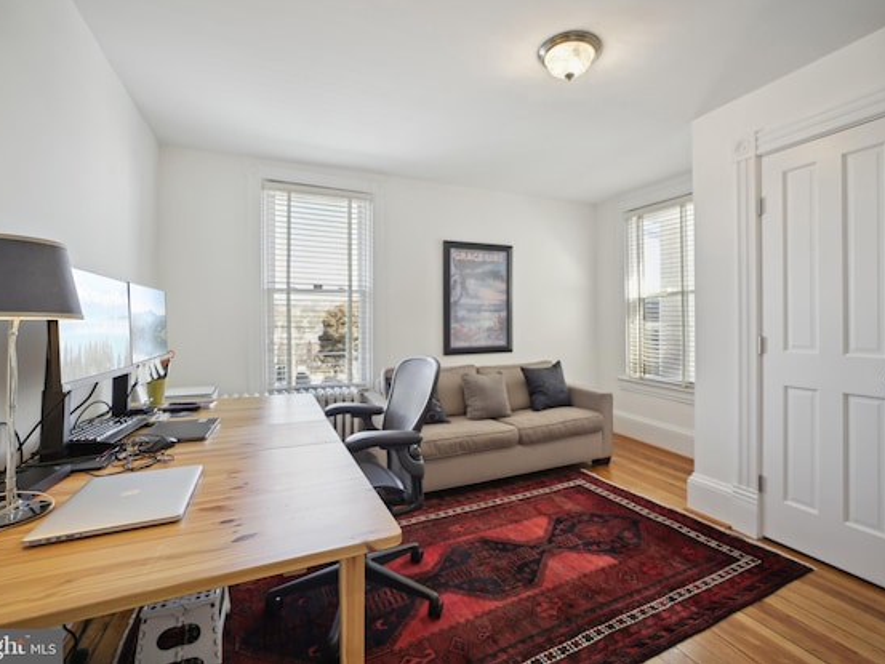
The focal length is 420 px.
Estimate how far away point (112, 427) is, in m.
1.540
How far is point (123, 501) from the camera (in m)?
0.934
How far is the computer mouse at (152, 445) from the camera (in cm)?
142.7
